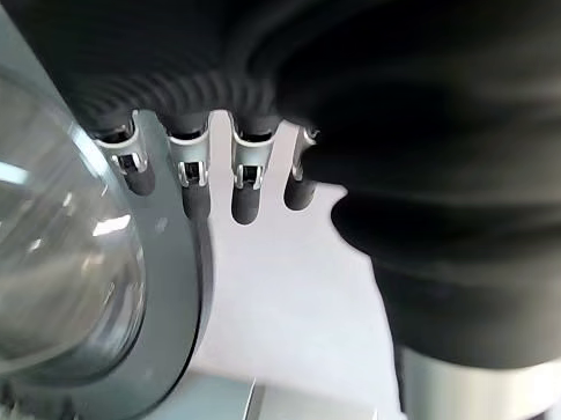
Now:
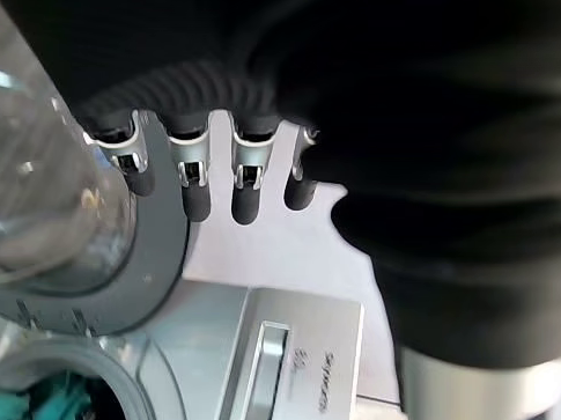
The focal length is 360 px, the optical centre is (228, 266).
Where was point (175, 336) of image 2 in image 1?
out of view
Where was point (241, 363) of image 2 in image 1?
out of view
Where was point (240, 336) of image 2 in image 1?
out of view
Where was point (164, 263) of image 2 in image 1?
[170, 356]
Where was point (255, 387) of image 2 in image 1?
out of view
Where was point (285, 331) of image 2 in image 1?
out of view
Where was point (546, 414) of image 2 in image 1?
on the gripper
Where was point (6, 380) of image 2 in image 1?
out of view
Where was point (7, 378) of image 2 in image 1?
out of view
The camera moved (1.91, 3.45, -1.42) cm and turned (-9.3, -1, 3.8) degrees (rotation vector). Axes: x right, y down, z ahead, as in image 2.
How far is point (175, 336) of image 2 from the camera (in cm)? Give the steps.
In image 1: out of view, so can't triangulate
Estimated depth ≈ 44.3 cm
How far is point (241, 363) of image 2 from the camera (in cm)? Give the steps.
In image 1: out of view, so can't triangulate
Estimated depth ≈ 41.6 cm
